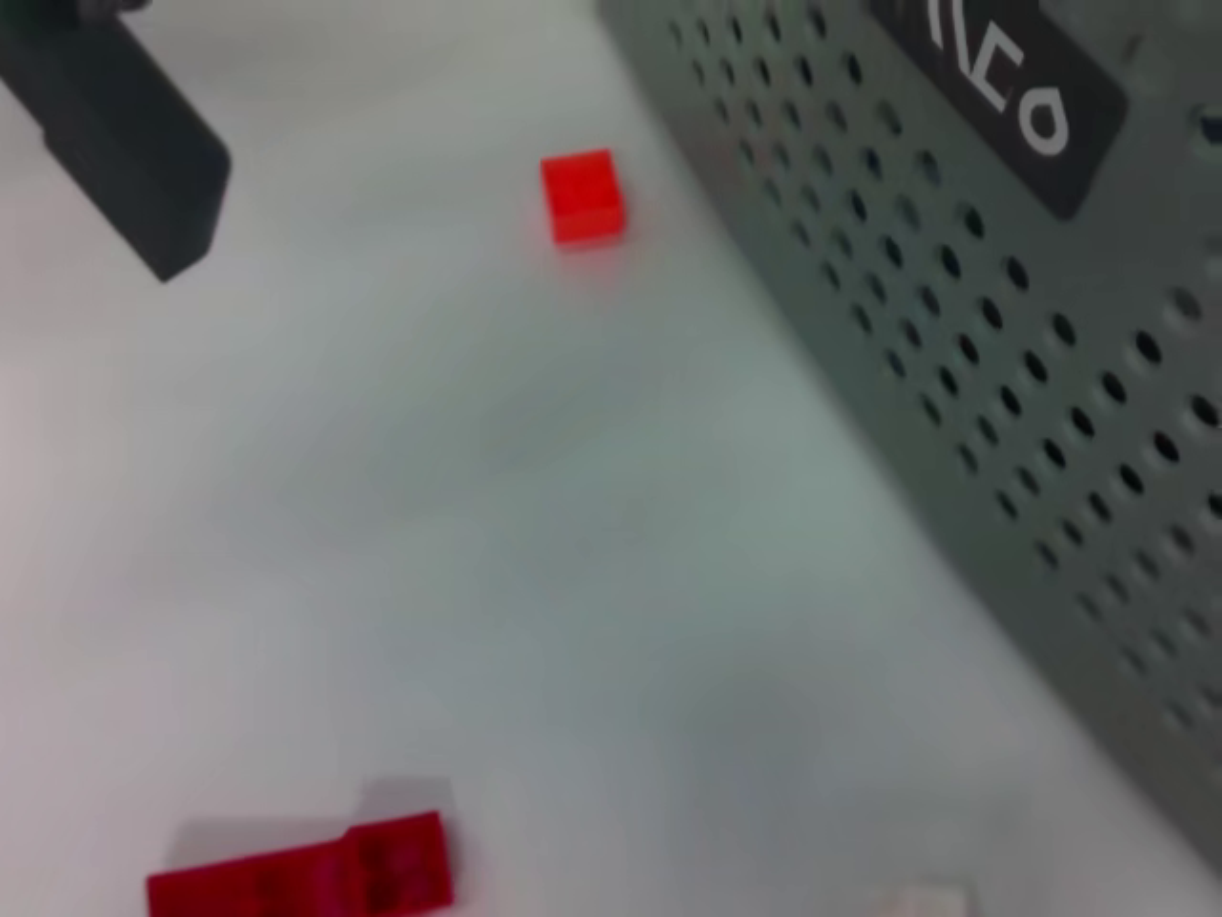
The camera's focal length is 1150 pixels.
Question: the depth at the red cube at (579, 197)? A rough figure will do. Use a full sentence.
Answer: The camera is separated from the red cube at (579, 197) by 25 centimetres.

